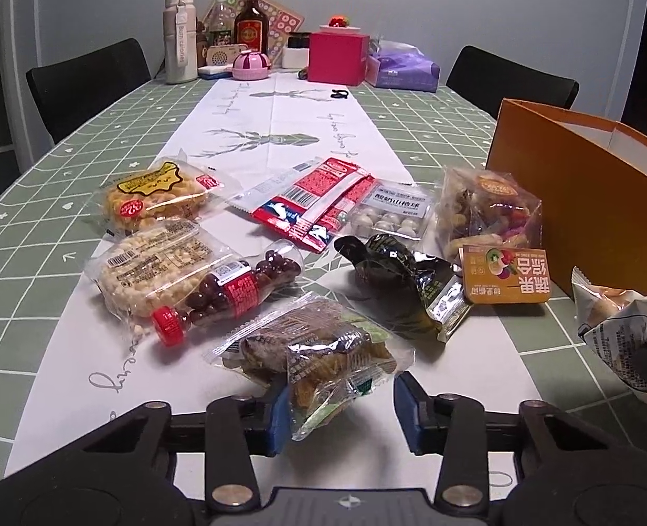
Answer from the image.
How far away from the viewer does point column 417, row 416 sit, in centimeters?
10.8 centimeters

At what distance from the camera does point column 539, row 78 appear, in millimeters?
707 millimeters

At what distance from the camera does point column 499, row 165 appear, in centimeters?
32.1 centimeters

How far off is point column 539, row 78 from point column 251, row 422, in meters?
0.908 meters

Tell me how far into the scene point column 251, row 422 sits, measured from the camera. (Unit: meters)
0.101 meters

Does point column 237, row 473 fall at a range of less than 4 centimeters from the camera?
no

